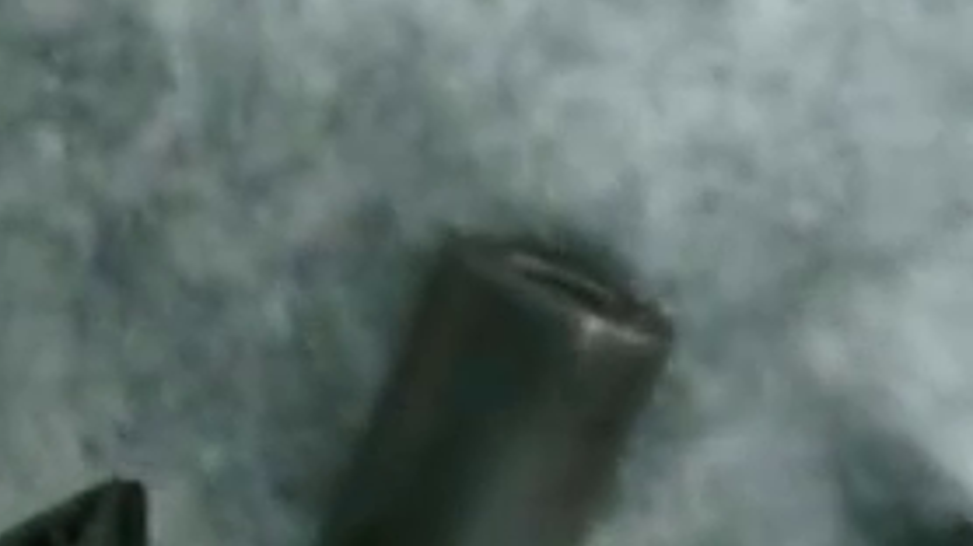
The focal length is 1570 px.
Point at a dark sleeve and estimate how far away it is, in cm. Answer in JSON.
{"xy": [477, 484], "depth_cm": 10.9}
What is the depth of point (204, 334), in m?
0.127
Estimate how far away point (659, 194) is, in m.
0.116
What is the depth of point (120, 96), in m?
0.126
